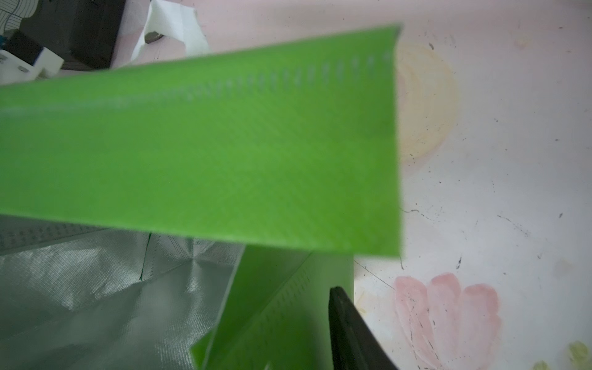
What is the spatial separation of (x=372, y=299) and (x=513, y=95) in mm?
277

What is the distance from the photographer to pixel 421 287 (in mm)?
241

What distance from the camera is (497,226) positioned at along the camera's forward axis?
8.98 inches

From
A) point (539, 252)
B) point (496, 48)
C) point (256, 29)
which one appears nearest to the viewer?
point (539, 252)

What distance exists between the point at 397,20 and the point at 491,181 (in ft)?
0.740

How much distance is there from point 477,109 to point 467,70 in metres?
0.047

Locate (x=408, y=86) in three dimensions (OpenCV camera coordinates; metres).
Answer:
(0.150, -0.114, 0.269)

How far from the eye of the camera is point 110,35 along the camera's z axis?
1.361ft

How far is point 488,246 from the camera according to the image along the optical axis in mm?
228

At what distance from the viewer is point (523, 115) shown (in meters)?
0.233

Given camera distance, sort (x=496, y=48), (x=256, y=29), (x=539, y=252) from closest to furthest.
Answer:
(x=539, y=252)
(x=496, y=48)
(x=256, y=29)

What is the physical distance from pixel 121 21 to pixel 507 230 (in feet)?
2.369

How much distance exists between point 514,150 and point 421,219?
0.398 ft

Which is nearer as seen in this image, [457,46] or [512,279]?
[512,279]

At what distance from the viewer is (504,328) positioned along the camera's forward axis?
0.711ft

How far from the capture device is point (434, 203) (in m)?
0.247

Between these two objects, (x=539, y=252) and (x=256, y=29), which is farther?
(x=256, y=29)

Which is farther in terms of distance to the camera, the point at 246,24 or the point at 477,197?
the point at 246,24

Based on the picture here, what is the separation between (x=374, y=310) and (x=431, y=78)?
0.915ft

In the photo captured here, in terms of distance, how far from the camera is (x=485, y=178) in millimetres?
236

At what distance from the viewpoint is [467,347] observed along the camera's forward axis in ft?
0.732

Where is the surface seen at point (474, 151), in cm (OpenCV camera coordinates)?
(21.2, -3.1, 24.2)

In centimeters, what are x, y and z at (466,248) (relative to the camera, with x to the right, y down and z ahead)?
(19.5, 7.1, 23.4)
